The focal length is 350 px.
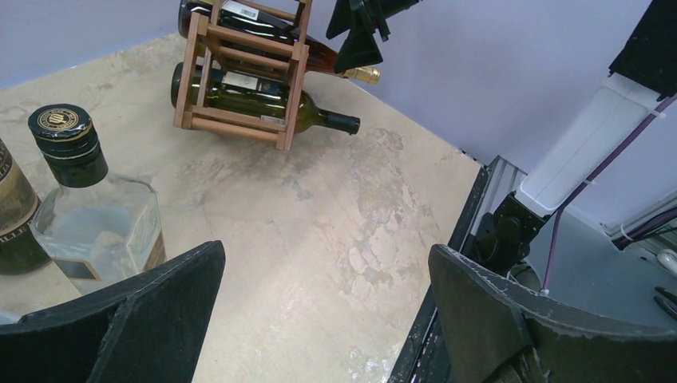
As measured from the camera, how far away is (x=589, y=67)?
0.606 metres

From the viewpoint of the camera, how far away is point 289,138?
40.6 cm

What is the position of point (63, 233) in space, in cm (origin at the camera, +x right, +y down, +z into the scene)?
(-19.8, 2.9, 24.2)

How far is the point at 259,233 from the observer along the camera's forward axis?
1.649ft

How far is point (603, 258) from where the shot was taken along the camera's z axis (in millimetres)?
687

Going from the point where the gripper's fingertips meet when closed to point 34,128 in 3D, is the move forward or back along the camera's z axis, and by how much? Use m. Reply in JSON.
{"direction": "forward", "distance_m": 0.039}

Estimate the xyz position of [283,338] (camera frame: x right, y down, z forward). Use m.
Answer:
(-0.073, 0.180, 0.425)

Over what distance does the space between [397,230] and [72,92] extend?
1.896ft

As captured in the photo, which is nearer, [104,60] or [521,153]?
[104,60]

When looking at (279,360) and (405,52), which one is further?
(405,52)

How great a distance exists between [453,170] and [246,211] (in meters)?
0.439

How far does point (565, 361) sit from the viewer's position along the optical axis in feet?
0.191

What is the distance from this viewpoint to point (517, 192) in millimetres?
488

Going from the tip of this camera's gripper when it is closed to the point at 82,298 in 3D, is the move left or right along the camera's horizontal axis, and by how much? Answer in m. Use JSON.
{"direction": "left", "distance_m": 0.058}

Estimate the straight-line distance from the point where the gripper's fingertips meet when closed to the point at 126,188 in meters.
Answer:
0.195

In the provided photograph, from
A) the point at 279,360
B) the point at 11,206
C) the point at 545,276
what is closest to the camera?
the point at 11,206

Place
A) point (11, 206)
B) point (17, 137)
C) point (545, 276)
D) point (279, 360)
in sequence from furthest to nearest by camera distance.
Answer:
point (545, 276), point (17, 137), point (279, 360), point (11, 206)

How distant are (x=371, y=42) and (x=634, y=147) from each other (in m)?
0.545

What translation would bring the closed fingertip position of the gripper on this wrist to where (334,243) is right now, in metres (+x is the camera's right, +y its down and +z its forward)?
(-0.006, 0.053, 0.381)

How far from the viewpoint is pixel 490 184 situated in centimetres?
73.1

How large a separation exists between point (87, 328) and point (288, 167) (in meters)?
0.533

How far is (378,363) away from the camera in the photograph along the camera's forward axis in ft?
1.449

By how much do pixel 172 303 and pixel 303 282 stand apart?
0.386m

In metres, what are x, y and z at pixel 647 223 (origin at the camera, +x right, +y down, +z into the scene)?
(0.614, 0.061, 0.688)

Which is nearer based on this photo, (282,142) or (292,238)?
(282,142)

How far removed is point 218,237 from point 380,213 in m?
0.266

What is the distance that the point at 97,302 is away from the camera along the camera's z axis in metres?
0.082
